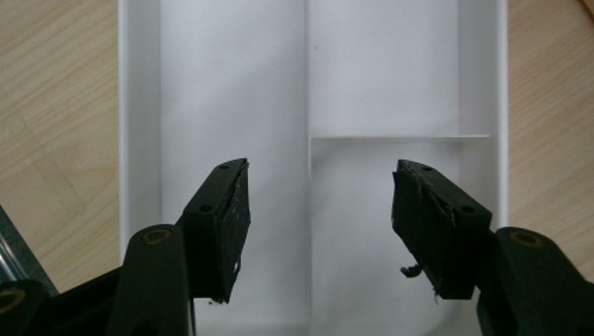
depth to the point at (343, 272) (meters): 0.15
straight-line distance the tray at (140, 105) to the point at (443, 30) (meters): 0.15
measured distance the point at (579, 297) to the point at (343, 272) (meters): 0.11
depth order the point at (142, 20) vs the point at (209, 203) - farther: point at (142, 20)
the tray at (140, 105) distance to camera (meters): 0.14
